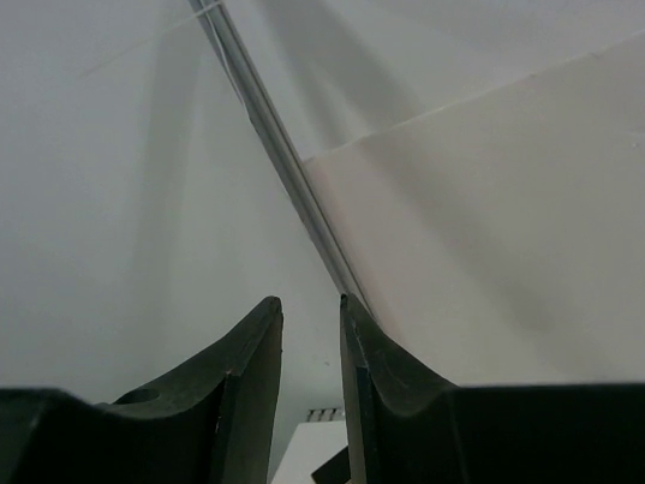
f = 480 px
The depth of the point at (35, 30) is 78 cm.
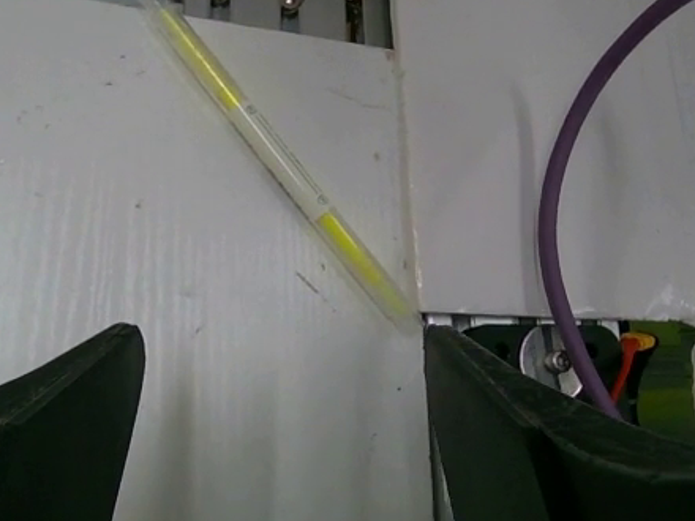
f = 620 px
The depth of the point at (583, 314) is 25 cm.
